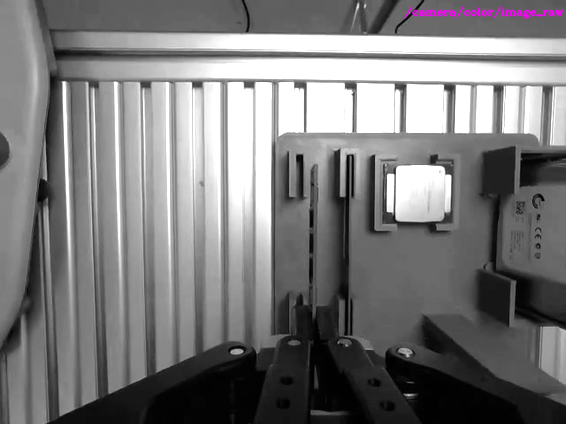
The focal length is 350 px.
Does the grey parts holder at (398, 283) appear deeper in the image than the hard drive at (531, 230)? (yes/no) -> Yes.
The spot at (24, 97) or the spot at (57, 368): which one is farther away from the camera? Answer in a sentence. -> Comparing the spot at (57, 368) and the spot at (24, 97), the more distant object is the spot at (57, 368).
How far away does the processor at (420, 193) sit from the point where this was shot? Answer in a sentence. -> The camera depth at the processor at (420, 193) is 25.7 cm.
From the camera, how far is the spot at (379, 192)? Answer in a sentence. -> Along the camera's viewing axis, the spot at (379, 192) is 26.0 cm out.
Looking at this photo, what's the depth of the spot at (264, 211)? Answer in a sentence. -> In camera coordinates, the spot at (264, 211) has a depth of 27.7 cm.
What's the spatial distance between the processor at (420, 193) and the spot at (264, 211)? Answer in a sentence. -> The distance from the processor at (420, 193) to the spot at (264, 211) is 11.9 cm.
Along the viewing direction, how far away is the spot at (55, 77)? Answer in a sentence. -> In this image, the depth of the spot at (55, 77) is roughly 26.7 cm.
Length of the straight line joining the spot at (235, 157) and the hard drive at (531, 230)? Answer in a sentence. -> From the spot at (235, 157) to the hard drive at (531, 230) it is 21.7 cm.
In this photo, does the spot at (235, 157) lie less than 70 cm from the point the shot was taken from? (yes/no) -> Yes.
